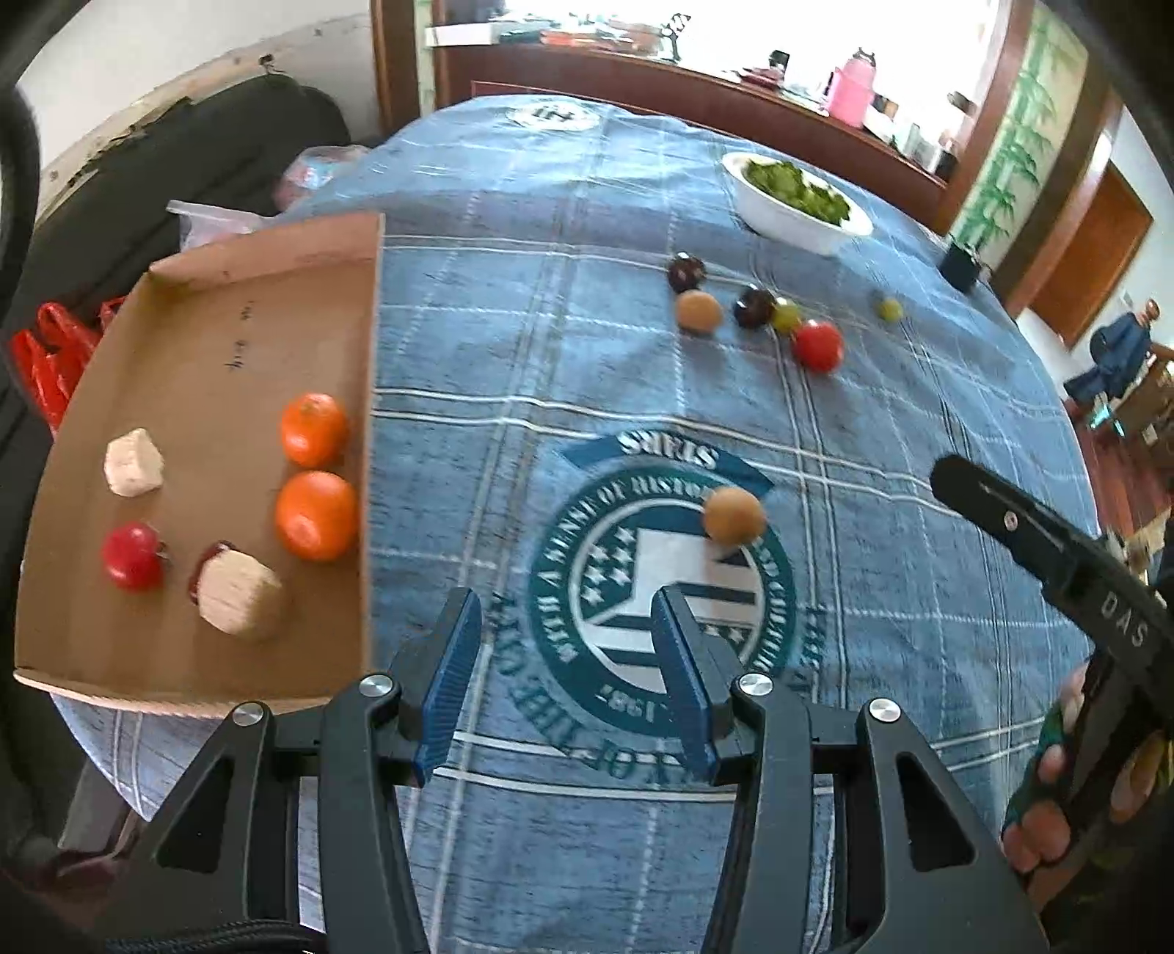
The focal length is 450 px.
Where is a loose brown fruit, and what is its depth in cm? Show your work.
Location: (731, 515)
Opposite edges: (722, 486), (743, 545)
Apparent span = √((743 - 722)² + (545 - 486)²) = 63 px
True span ≈ 2.6 cm
Distance = focal length × true span / apparent span = 450 × 2.6 / 63 = 18.6 cm
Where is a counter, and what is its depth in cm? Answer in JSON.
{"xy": [916, 514], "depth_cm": 20.7}
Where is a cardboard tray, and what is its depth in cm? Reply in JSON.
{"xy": [219, 330], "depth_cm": 22.4}
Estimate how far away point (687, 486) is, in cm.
20.7
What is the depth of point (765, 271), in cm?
31.2
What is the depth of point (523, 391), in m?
0.226
